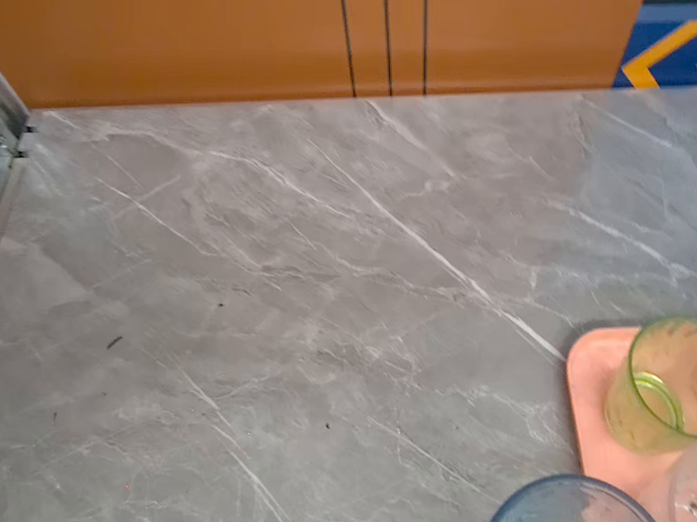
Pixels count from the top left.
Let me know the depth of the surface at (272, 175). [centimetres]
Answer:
49.2 centimetres
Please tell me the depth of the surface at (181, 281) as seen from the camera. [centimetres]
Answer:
44.3 centimetres
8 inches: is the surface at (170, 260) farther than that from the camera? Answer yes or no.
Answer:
Yes
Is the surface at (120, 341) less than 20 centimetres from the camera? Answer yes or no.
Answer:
No
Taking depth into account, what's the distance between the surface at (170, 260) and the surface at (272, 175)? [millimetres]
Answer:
109 millimetres
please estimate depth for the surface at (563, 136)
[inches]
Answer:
19.0 inches
